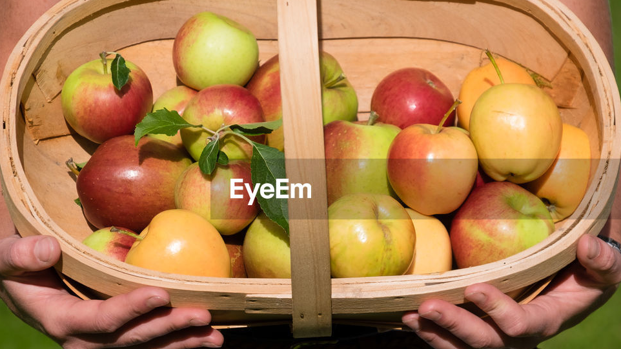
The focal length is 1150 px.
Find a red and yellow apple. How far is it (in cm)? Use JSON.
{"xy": [497, 223], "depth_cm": 79.9}
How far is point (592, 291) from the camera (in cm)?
77.6
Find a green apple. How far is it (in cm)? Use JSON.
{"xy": [329, 93], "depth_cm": 87.9}
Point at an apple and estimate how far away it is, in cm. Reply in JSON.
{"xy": [130, 181], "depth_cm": 81.5}
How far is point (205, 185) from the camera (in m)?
0.801
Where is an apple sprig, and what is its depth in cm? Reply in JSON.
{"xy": [215, 157], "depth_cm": 80.1}
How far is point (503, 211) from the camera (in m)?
0.804
